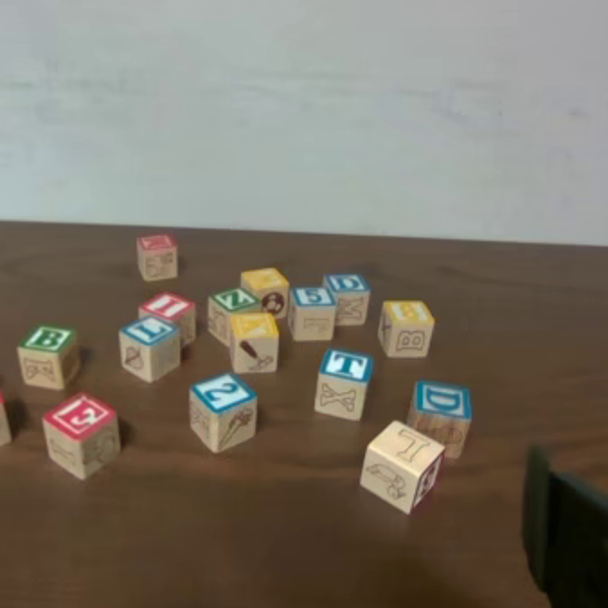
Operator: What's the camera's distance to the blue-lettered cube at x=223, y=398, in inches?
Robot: approximately 13.1 in
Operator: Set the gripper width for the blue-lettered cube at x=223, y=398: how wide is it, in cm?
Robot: approximately 4.1 cm
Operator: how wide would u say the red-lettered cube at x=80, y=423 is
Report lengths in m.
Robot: approximately 0.044 m
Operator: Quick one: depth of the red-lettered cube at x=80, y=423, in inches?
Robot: approximately 12.4 in
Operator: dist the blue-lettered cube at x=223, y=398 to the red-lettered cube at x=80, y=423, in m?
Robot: approximately 0.080 m
